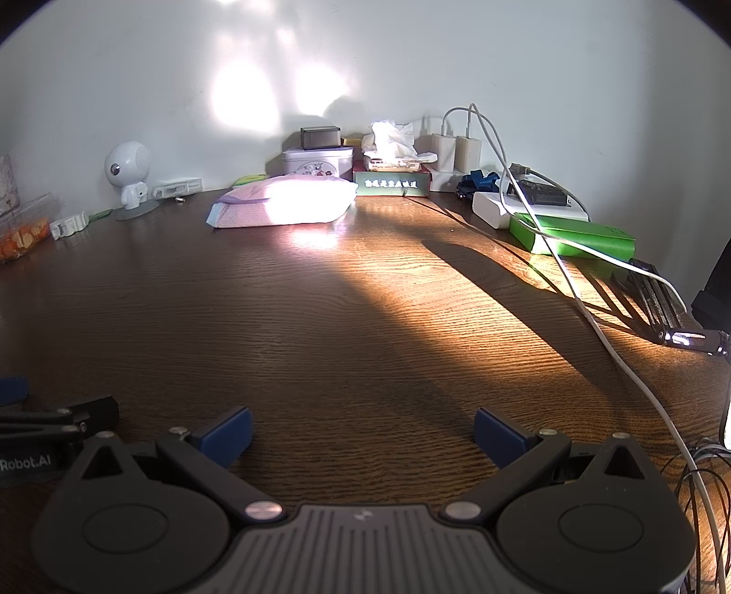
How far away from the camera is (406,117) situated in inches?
18.09

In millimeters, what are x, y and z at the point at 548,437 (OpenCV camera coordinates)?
(53, 30, 83)

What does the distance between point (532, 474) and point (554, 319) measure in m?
0.19

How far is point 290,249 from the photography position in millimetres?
308

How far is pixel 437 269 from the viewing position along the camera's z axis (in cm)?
27.6

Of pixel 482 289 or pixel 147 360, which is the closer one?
pixel 147 360

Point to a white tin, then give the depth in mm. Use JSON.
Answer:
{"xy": [318, 160], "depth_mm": 437}

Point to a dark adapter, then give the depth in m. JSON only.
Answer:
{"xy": [321, 136], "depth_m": 0.426}

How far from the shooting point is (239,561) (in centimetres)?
4.1

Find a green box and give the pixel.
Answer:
(576, 236)

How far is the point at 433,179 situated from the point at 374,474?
43.6 cm

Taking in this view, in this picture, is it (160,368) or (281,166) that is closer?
(160,368)

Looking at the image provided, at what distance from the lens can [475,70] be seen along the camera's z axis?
15.75 inches

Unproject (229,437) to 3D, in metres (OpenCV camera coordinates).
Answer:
(-0.047, 0.037, 0.109)

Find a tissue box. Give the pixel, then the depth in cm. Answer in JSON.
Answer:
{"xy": [392, 181], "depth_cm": 42.7}

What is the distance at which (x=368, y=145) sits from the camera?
0.42 m

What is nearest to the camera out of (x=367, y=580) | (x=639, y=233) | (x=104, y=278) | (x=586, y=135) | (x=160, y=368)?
(x=367, y=580)

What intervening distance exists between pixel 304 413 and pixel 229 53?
565 mm

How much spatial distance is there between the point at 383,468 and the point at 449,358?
3.16 inches

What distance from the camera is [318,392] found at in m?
0.17

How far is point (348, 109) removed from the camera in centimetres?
45.3
